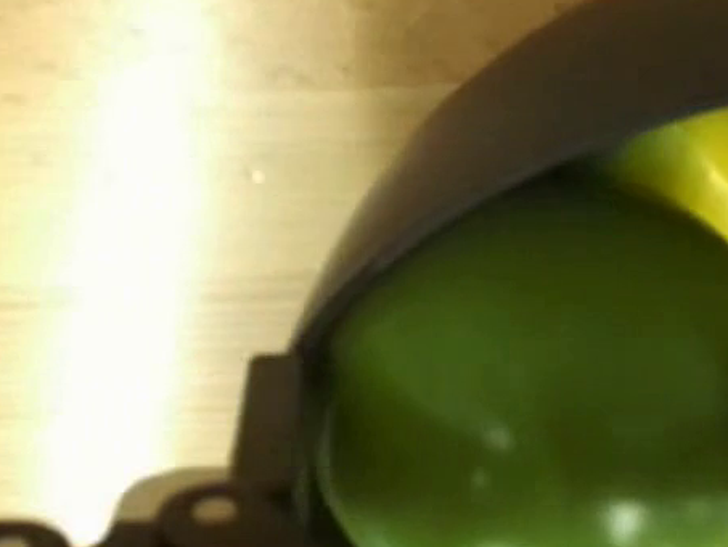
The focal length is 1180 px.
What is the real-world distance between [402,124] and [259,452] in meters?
0.095

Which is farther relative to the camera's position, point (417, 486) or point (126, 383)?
point (126, 383)

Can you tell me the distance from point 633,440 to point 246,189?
0.105 meters

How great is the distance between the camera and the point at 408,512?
0.475ft

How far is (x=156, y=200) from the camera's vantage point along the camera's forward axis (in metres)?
0.224

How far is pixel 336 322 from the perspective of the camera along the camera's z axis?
151 millimetres

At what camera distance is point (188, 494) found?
11.8 cm

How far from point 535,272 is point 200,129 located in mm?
89

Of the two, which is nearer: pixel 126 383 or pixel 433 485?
pixel 433 485

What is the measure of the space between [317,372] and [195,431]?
0.122 m

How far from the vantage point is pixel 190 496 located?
0.386 ft

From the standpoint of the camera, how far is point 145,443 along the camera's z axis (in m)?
0.272

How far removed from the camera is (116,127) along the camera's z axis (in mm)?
214

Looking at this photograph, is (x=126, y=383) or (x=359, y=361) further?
(x=126, y=383)

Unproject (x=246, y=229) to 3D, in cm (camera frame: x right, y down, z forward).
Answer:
(-2.2, -0.8, 22.8)

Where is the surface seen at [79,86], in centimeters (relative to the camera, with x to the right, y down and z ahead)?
(-4.9, -3.2, 20.8)

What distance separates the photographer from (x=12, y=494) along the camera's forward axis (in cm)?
28.9

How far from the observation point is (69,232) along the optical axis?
230 mm

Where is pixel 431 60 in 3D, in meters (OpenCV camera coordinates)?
(0.011, -0.035, 0.201)

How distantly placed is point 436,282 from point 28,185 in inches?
4.17

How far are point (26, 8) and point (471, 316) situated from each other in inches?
3.95
